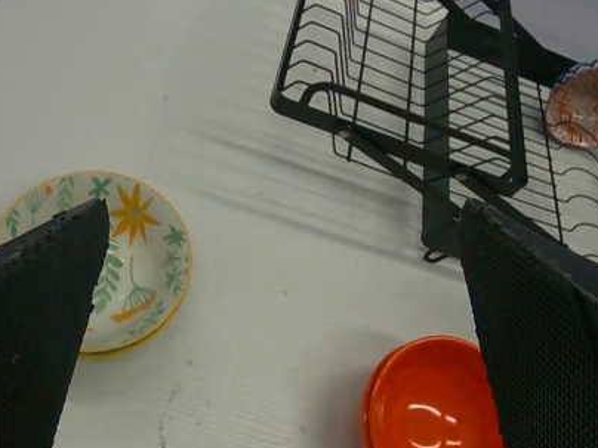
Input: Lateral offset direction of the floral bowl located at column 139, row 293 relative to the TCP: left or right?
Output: left
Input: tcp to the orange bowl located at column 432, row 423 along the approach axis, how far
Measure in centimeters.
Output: 4.2 centimeters
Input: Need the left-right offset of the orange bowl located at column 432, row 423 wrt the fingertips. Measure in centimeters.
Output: 9.6 centimeters right
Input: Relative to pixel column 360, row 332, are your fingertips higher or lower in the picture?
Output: higher
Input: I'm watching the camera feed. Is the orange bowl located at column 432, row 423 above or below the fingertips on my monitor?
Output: below
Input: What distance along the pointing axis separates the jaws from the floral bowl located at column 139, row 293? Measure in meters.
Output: 0.107 meters
